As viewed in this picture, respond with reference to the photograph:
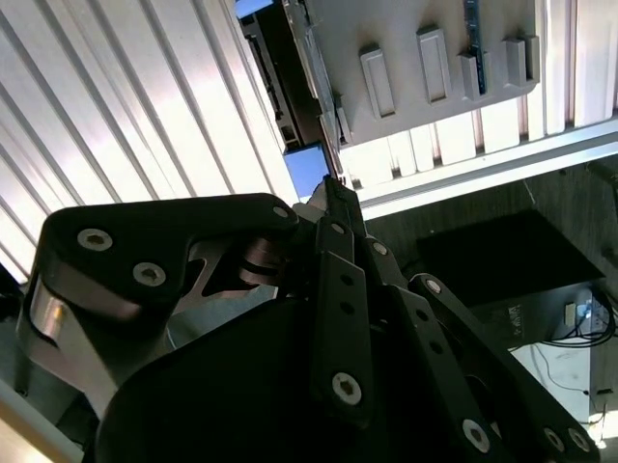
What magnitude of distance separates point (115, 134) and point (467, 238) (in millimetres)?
1170

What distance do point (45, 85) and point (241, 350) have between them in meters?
0.372

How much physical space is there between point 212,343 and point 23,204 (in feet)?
1.405

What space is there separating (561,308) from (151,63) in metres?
1.145

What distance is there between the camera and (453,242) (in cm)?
128.7

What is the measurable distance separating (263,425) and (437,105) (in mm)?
316

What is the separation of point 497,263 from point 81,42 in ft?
3.757

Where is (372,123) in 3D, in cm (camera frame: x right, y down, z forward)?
(5.7, -9.3, 33.6)

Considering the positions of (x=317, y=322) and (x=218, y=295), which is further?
(x=218, y=295)

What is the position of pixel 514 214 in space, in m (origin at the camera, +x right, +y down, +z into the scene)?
(0.703, -0.050, 1.294)

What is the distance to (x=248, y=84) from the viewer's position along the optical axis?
331 mm

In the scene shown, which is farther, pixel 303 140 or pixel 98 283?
pixel 303 140

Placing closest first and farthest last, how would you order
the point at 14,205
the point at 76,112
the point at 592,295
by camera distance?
1. the point at 76,112
2. the point at 14,205
3. the point at 592,295

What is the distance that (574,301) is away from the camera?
101.8cm

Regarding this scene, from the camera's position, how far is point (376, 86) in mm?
314

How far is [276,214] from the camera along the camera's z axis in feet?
0.358

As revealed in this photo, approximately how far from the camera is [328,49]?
0.305 m

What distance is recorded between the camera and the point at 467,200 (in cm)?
127.6

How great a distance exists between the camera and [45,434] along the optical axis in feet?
2.163

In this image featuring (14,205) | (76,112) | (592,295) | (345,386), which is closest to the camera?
(345,386)

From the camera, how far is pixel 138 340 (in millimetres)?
74

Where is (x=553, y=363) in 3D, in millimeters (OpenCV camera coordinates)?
(979, 534, 1505)

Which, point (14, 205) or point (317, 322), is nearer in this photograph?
point (317, 322)
